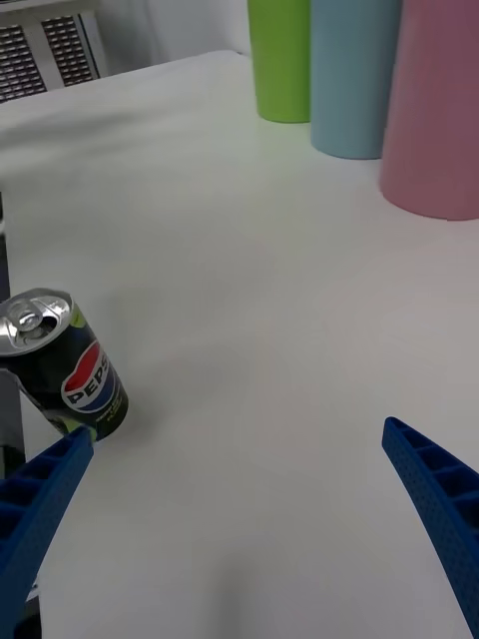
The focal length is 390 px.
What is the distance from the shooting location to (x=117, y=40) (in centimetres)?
217.2

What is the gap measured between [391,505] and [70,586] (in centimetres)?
18.7

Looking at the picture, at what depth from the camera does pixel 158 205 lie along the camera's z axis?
496mm

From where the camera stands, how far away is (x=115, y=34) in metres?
2.170

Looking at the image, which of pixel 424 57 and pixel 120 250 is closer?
pixel 424 57

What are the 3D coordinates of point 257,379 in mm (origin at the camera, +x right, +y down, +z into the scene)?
(17, 43, 297)

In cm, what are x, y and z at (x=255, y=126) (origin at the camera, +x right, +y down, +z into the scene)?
(3.4, -32.5, 64.6)

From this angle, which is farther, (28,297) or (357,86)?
(357,86)

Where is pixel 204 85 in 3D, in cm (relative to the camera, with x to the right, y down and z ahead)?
(-6.7, -50.9, 83.4)

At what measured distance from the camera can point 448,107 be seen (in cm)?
34.6

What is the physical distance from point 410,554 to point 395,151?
379 millimetres

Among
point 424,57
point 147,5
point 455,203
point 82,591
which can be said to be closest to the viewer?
point 82,591

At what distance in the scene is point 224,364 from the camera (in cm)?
31.1

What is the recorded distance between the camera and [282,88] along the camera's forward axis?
606 mm

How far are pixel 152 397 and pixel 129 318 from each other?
0.094m

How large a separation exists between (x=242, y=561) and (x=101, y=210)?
43.6 cm

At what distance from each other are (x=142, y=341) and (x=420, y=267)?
0.868ft

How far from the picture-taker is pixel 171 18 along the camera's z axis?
133.7 centimetres

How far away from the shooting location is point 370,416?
10.51 inches

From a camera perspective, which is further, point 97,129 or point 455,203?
point 97,129

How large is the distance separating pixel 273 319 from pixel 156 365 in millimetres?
106

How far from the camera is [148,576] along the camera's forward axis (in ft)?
0.702

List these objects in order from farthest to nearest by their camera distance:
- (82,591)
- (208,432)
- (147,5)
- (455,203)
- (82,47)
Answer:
(82,47)
(147,5)
(455,203)
(208,432)
(82,591)
